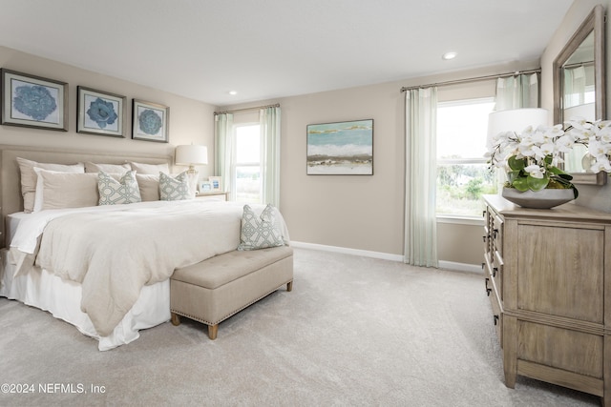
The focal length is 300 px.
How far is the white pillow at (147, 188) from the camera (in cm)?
373.4
